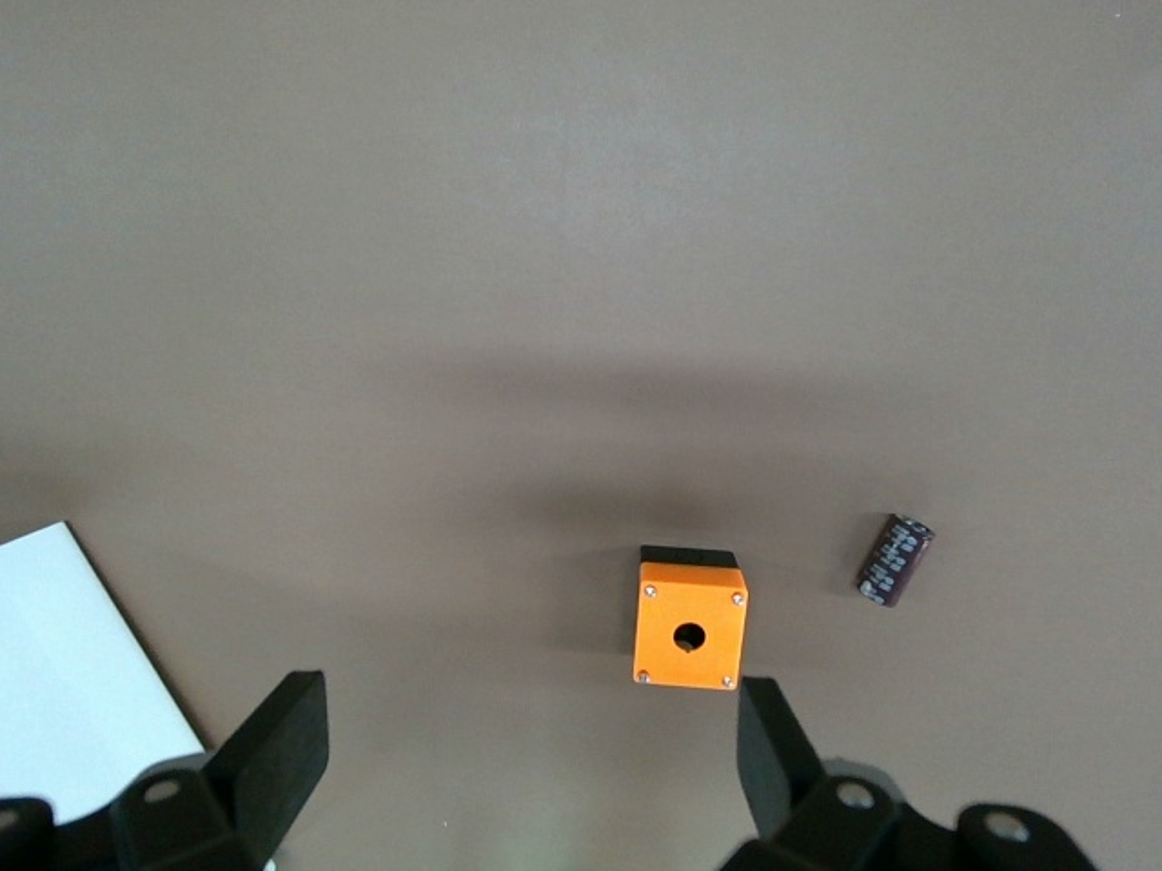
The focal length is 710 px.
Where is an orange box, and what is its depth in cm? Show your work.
Location: (692, 590)
Opposite edges: (687, 687), (696, 551)
Apparent size = sqrt((696 - 687)**2 + (687 - 551)**2) = 136 px
Physical size ~ 9.4 cm
Depth = focal length * physical size / apparent size = 710 * 9.4 / 136 = 49.1 cm
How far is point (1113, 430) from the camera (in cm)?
47.9
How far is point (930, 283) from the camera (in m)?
0.463
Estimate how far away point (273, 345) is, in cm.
50.7
